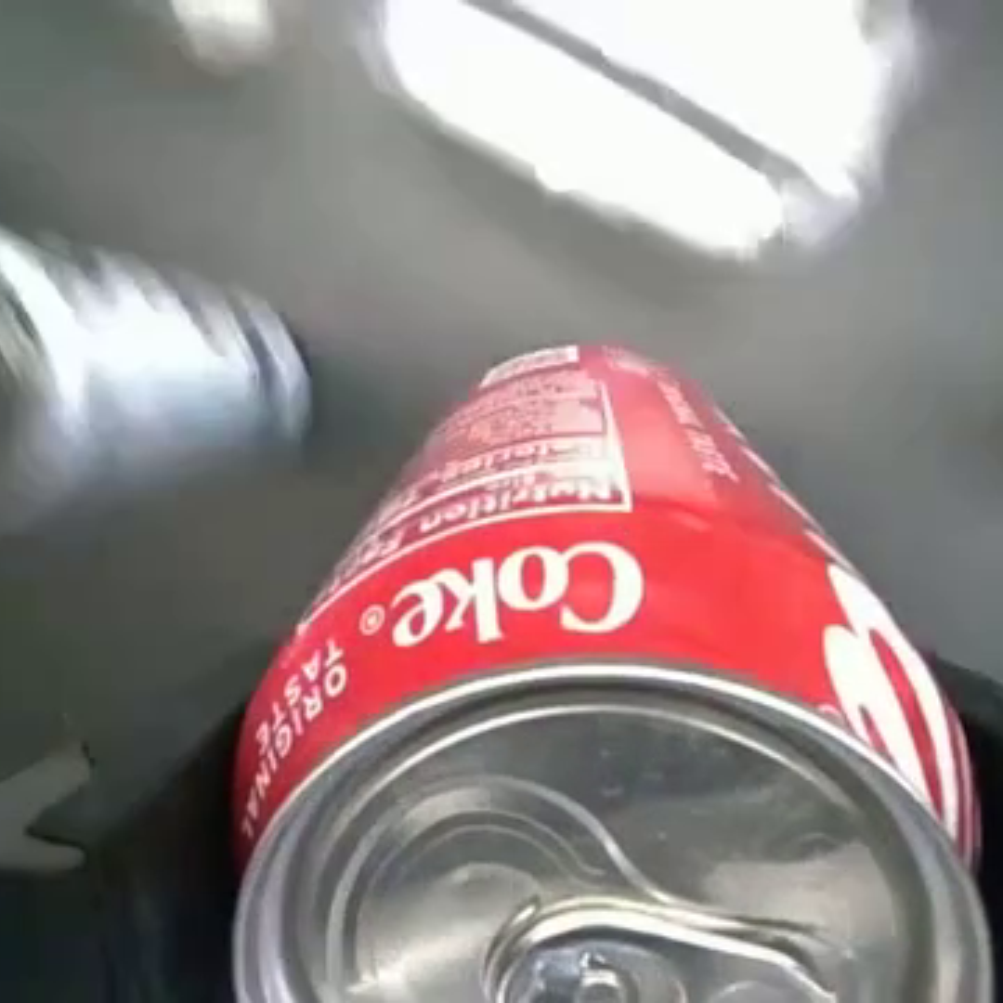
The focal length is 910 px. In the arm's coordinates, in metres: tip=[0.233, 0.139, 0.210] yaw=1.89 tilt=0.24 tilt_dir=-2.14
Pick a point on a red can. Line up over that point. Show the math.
Red can: pixel (617, 753)
Spot straight below the gripper: (579, 661)
Offset right in the picture ≈ 0.005 m
Offset up in the picture ≈ 0.010 m (as if seen from straight overhead; perspective puts the point's pixel below the landing spot)
Picture right, in the arm's axes = (cos(yaw), sin(yaw)) = (cos(1.89), sin(1.89)) = (-0.314, 0.949)
Picture up, in the arm's axes = (-sin(yaw), cos(yaw)) = (-0.949, -0.314)
Move = offset right × picture right + offset up × picture up = 0.005 × (-0.314, 0.949) + 0.010 × (-0.949, -0.314) = (-0.011, 0.002) m
New position = tip + move = (0.233, 0.139) + (-0.011, 0.002) = (0.222, 0.141) m
Distance to move = √((-0.011)² + 0.002²) = 0.011 m
Lined up before moving (within 0.02 m)? 0.011 < 0.02, so yes
